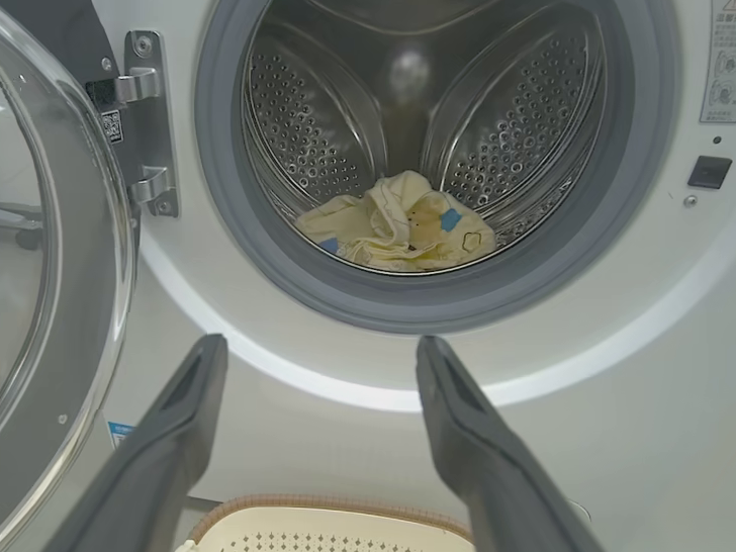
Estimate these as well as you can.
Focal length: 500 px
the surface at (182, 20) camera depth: 31.7 cm.
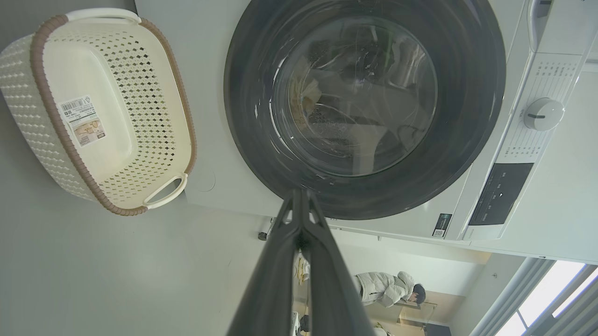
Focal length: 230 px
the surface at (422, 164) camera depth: 42.8 cm.
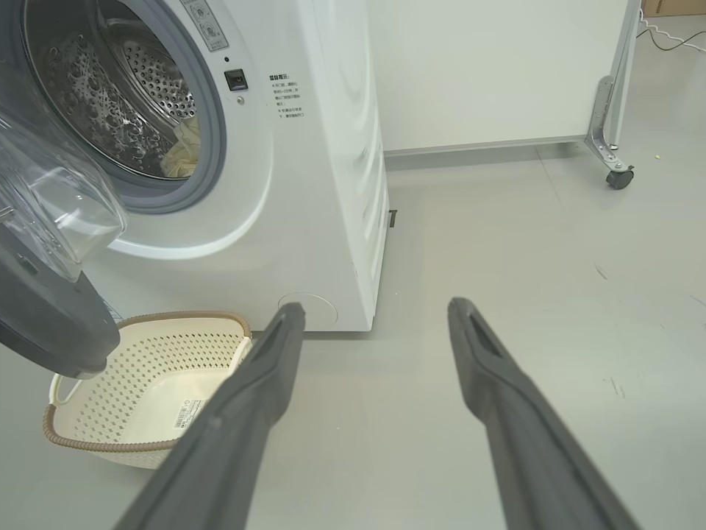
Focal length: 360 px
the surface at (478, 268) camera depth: 77.0 cm.
